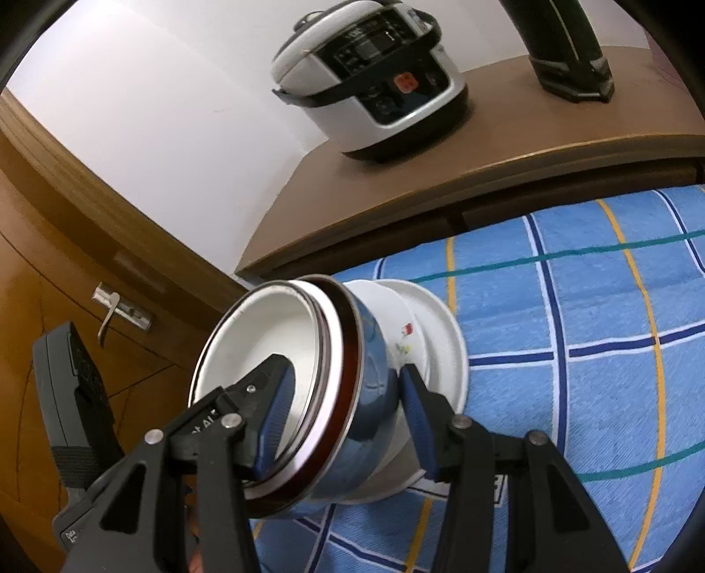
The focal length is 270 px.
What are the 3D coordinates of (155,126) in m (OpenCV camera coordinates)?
(-0.356, -0.329, 0.332)

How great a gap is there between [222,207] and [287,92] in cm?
27.0

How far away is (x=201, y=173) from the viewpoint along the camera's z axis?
416 millimetres

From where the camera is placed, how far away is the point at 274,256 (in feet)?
1.278

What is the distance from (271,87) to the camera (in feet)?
1.570

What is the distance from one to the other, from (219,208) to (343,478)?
49.2 centimetres

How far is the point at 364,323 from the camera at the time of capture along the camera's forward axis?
0.101m

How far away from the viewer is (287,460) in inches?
3.11

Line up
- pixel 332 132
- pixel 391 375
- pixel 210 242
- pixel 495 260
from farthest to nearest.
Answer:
pixel 210 242 → pixel 332 132 → pixel 495 260 → pixel 391 375

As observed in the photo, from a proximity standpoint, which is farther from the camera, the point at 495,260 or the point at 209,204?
the point at 209,204

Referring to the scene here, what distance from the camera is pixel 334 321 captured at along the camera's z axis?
103mm

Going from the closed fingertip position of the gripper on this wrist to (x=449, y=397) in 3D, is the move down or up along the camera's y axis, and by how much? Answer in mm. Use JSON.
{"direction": "down", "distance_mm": 28}

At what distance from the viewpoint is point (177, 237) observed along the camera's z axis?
0.375 meters

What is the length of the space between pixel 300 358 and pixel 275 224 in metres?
0.351

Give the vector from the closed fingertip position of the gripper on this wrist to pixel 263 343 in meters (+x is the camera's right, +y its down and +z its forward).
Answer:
(-0.053, -0.009, 0.038)

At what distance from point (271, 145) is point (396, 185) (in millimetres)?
455

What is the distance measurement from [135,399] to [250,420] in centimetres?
57.6

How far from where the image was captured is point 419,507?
5.25 inches

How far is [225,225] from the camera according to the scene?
1.492ft

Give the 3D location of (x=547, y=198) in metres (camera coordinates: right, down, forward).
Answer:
(0.192, -0.098, 0.187)

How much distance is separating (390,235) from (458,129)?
159 mm

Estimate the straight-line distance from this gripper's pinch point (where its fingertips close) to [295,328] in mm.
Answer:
46

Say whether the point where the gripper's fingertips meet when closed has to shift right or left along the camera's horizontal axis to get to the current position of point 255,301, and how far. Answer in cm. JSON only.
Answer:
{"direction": "left", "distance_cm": 5.3}

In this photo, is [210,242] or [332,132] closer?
[332,132]

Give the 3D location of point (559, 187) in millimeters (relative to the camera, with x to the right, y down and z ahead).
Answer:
(200, -105, 174)

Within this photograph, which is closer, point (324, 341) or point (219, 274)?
point (324, 341)

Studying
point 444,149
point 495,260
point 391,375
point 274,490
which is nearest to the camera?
point 274,490
